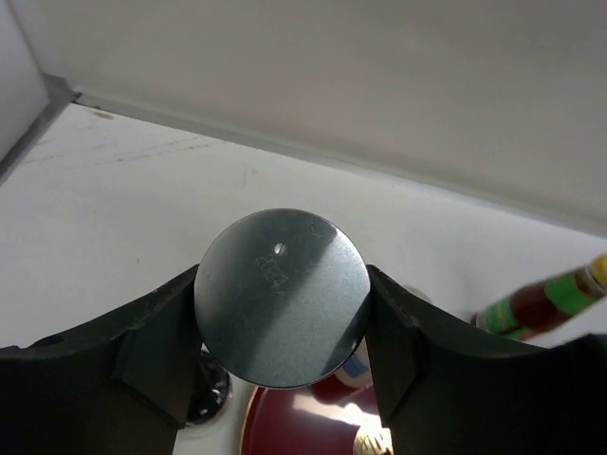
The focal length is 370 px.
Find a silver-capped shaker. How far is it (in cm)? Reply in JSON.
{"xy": [282, 299], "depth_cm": 12.1}
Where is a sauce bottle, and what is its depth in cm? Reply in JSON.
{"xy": [541, 304], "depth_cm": 36.6}
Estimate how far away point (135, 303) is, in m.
0.101
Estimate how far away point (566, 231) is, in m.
0.581
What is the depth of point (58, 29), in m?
0.512
